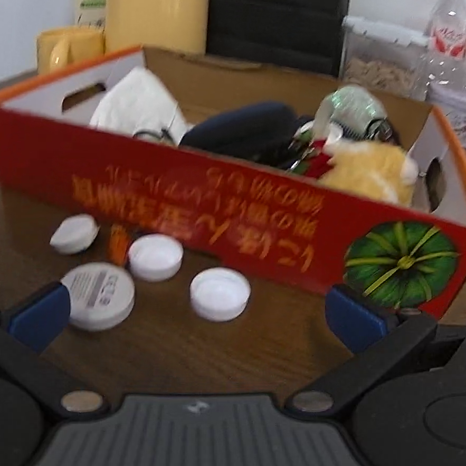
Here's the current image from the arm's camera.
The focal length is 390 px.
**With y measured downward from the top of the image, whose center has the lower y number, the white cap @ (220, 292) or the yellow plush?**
The yellow plush.

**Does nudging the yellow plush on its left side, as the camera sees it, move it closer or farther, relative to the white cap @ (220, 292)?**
Farther.

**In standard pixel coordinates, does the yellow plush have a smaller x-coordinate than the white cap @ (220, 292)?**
No.

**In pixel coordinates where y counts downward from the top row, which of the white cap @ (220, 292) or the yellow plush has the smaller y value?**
The yellow plush.

